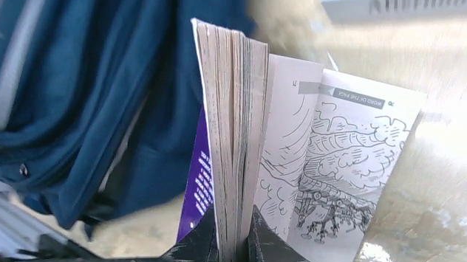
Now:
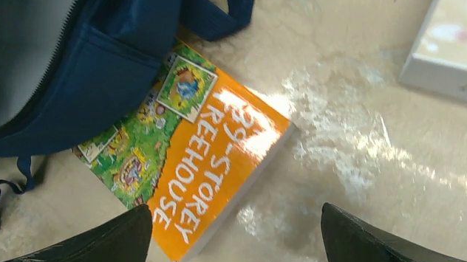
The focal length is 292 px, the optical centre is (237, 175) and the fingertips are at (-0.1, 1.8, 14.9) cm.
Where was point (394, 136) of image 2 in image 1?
[339, 62]
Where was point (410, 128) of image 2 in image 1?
[349, 52]
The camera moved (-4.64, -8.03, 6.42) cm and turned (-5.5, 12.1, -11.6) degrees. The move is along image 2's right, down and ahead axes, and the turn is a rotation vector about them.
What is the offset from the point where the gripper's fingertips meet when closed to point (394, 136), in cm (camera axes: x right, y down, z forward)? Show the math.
In image 1: (339, 62)
Lens distortion: small
With the camera's turn undone = (339, 62) rotated by (5.5, -12.1, 11.6) degrees = (299, 53)
Shift in x = 299 - 394 = -95 px
Pixels from centre = 299 - 237 = 62 px
Depth = (focal length * move right - pixels from centre * move ahead) / shift = (292 * (-4.64) - 62 * 6.42) / (-95) = (-1354.88 - 398.04) / (-95) = -1752.92 / (-95) = 18.5 cm
Right of the camera = (x - centre x) * depth / focal length = (394 - 237) * 18.5 / 292 = 9.9 cm
Down from the camera = (y - centre y) * depth / focal length = (136 - 175) * 18.5 / 292 = -2.5 cm
From the fingertips = (right, down, depth) - fingertips = (9.9, -2.5, 18.5) - (-0.1, 1.8, 14.9) = (10.0, -4.3, 3.6) cm
Is that point where the fingertips would close? no
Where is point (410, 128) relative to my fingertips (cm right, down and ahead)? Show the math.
In image 1: (349, 52)
Lens distortion: small
With the camera's turn undone = (349, 52) rotated by (5.5, -12.1, 11.6) degrees = (310, 46)
Shift in x = 310 - 410 = -100 px
Pixels from centre = 310 - 237 = 73 px
Depth = (focal length * move right - pixels from centre * move ahead) / shift = (292 * (-4.64) - 73 * 6.42) / (-100) = (-1354.88 - 468.66) / (-100) = -1823.54 / (-100) = 18.2 cm
Right of the camera = (x - centre x) * depth / focal length = (410 - 237) * 18.2 / 292 = 10.8 cm
Down from the camera = (y - centre y) * depth / focal length = (128 - 175) * 18.2 / 292 = -2.9 cm
From the fingertips = (right, down, depth) - fingertips = (10.8, -2.9, 18.2) - (-0.1, 1.8, 14.9) = (10.9, -4.7, 3.3) cm
Is that point where the fingertips would close? no
